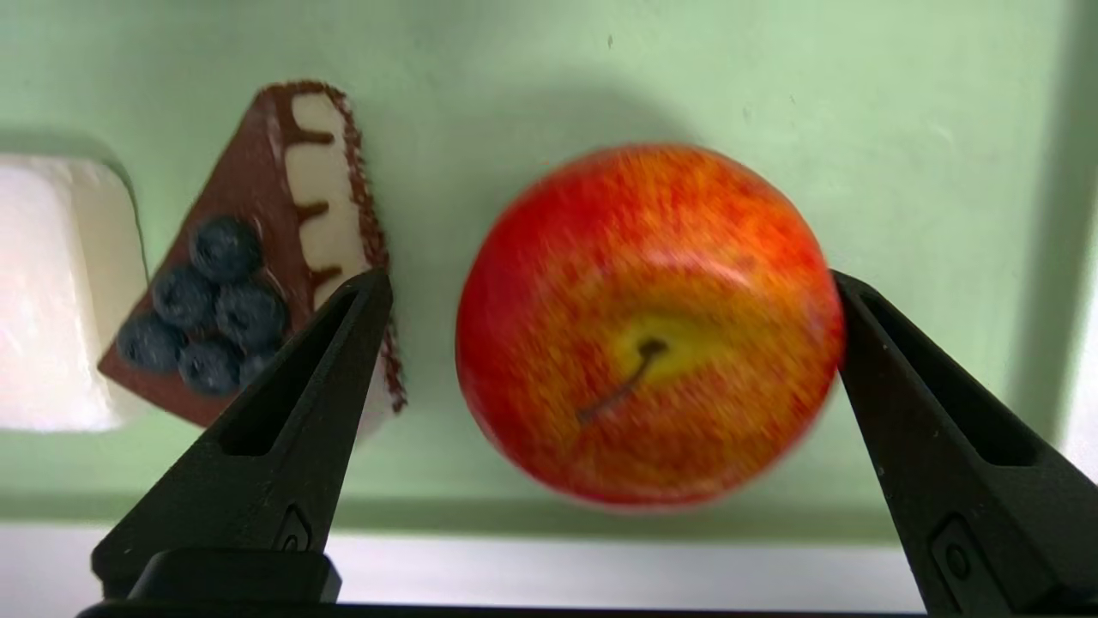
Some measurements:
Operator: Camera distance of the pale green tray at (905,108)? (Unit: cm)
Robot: 14.1 centimeters
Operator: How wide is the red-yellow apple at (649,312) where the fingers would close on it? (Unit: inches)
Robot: 2.7 inches
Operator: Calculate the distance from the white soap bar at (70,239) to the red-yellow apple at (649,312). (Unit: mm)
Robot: 169 millimeters
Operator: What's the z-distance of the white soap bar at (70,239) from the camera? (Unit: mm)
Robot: 157 millimeters
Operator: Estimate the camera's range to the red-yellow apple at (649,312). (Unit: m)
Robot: 0.087 meters
